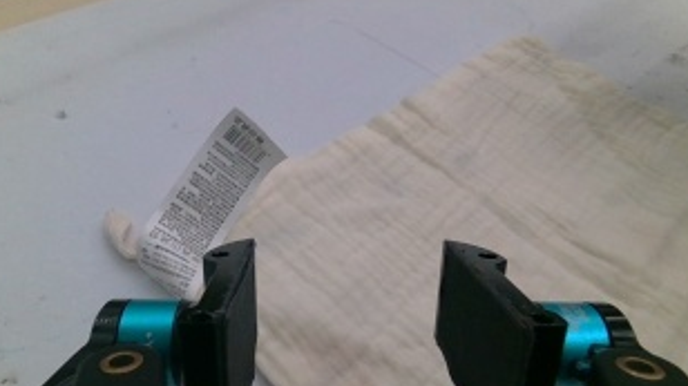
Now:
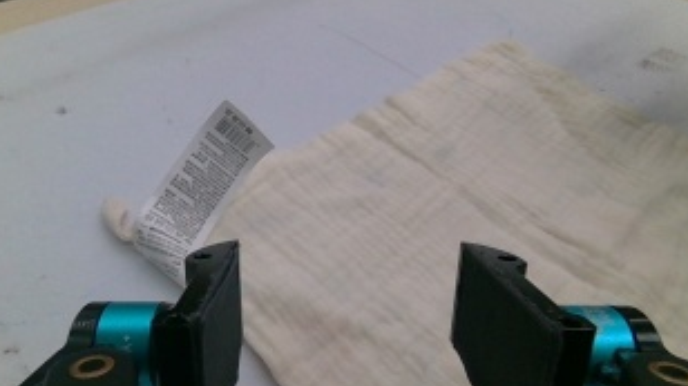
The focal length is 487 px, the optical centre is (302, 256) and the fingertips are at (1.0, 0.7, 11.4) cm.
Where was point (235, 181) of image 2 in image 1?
[245, 193]
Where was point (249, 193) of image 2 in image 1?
[259, 204]
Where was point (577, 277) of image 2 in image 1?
[609, 295]
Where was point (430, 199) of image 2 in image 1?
[451, 210]
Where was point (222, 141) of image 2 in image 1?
[231, 151]
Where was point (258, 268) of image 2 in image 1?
[270, 288]
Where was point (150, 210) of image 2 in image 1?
[155, 226]
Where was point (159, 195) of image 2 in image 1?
[165, 209]
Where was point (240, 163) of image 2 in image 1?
[250, 174]
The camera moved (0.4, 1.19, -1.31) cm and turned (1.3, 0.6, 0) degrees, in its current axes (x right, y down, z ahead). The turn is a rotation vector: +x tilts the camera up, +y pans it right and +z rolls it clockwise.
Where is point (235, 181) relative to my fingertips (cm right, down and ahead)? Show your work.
In image 1: (245, 193)
Lens distortion: small
Without the rotation = (245, 193) rotated by (-1.3, -0.6, 0) degrees = (240, 204)
Shift in y = 204 − 181 = 23 px
Pixels from centre = 204 − 256 = -52 px
Depth = (focal length × move down − pixels from centre × move ahead) / shift = (487 × 1.19 − (-52) × (-1.31)) / 23 = (579.53 − 68.12) / 23 = 511.41 / 23 = 22.2 cm
Right of the camera = (x − centre x) × depth / focal length = (235 − 302) × 22.2 / 487 = -3.1 cm
Down from the camera = (y − centre y) × depth / focal length = (181 − 256) × 22.2 / 487 = -3.4 cm
From the fingertips = (right, down, depth) − fingertips = (-3.1, -3.4, 22.2) − (1.0, 0.7, 11.4) = (-4.1, -4.1, 10.8) cm
If I closed now, would that point be between the fingertips? no
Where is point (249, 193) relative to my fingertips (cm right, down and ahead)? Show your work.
In image 1: (259, 204)
Lens distortion: small
Without the rotation = (259, 204) rotated by (-1.3, -0.6, 0) degrees = (254, 215)
Shift in y = 215 − 193 = 22 px
Pixels from centre = 215 − 256 = -41 px
Depth = (focal length × move down − pixels from centre × move ahead) / shift = (487 × 1.19 − (-41) × (-1.31)) / 22 = (579.53 − 53.71) / 22 = 525.82 / 22 = 23.9 cm
Right of the camera = (x − centre x) × depth / focal length = (249 − 302) × 23.9 / 487 = -2.6 cm
Down from the camera = (y − centre y) × depth / focal length = (193 − 256) × 23.9 / 487 = -3.1 cm
From the fingertips = (right, down, depth) − fingertips = (-2.6, -3.1, 23.9) − (1.0, 0.7, 11.4) = (-3.6, -3.8, 12.5) cm
If I closed now, would that point be between the fingertips? no
